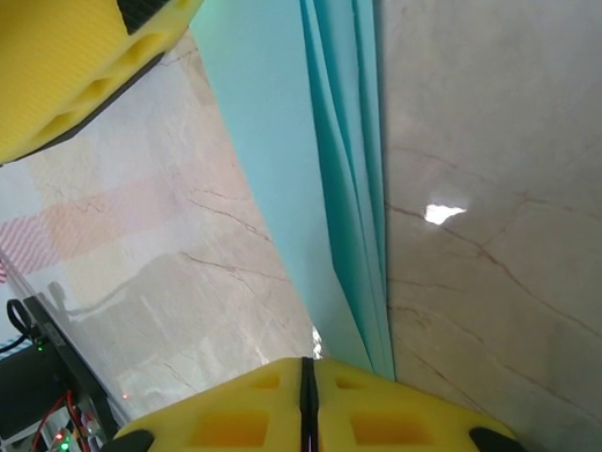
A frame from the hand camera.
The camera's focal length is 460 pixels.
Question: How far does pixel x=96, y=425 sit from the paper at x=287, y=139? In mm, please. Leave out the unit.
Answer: 377

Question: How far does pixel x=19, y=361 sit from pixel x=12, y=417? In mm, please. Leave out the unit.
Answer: 43

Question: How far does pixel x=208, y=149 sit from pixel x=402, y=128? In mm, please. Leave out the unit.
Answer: 51

